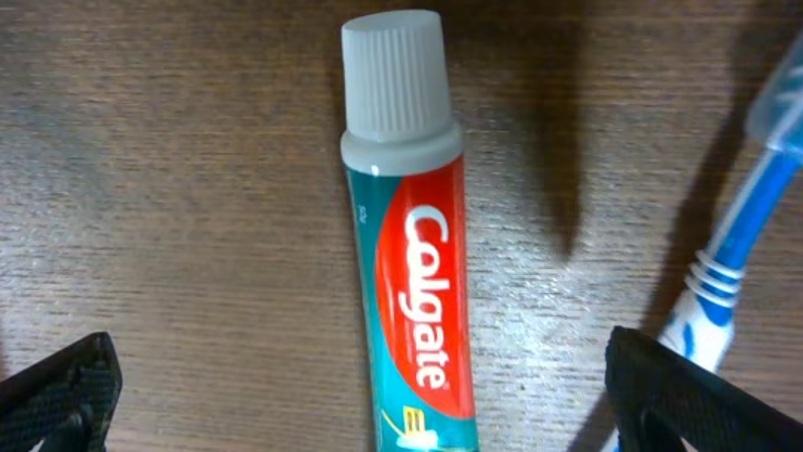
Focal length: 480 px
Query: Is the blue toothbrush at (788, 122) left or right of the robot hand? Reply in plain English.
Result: Right.
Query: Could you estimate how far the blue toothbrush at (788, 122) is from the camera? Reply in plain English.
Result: Approximately 3.2 inches.
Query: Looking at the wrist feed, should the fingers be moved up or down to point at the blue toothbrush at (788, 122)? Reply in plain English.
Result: Up from the camera's view.
